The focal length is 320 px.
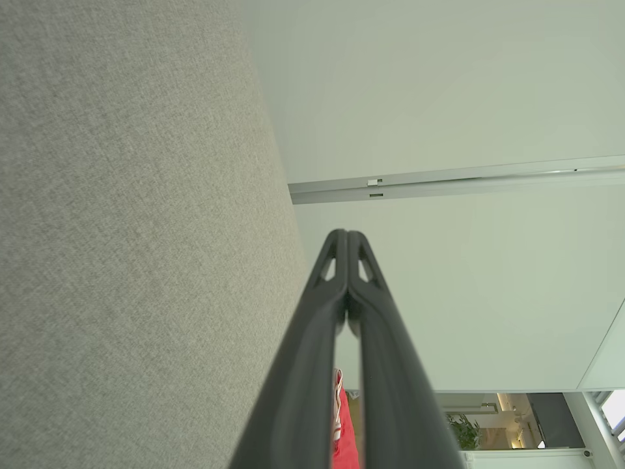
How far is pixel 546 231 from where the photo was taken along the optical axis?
29.75 inches

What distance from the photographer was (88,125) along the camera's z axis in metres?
0.144

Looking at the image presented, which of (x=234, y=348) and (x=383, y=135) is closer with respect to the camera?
(x=234, y=348)

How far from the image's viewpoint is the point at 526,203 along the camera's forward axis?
0.714 m

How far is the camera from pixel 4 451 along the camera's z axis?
0.383 ft

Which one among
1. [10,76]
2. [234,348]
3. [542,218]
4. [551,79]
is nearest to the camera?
[10,76]

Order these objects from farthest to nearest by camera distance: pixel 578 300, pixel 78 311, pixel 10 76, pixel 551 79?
1. pixel 578 300
2. pixel 551 79
3. pixel 78 311
4. pixel 10 76

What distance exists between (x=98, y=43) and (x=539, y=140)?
2.506 feet

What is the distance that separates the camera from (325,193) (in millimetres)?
788

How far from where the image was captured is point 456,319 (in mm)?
970

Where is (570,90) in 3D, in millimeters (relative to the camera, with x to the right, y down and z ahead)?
(520, -290, 576)

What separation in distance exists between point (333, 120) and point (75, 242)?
606 mm

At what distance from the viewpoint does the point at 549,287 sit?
0.855m

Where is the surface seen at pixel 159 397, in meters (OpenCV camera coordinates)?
(-0.086, 0.092, 0.185)

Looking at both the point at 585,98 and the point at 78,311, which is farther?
the point at 585,98

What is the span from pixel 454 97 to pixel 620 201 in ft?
1.670

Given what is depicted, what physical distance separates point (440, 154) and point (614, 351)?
940 millimetres

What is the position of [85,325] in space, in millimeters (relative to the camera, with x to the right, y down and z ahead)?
(-100, 40, 146)

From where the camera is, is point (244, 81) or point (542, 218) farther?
point (542, 218)

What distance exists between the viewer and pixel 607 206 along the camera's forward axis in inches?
27.56

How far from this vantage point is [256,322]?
295 mm

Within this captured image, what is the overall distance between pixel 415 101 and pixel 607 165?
478mm

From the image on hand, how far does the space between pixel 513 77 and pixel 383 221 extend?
0.416 m
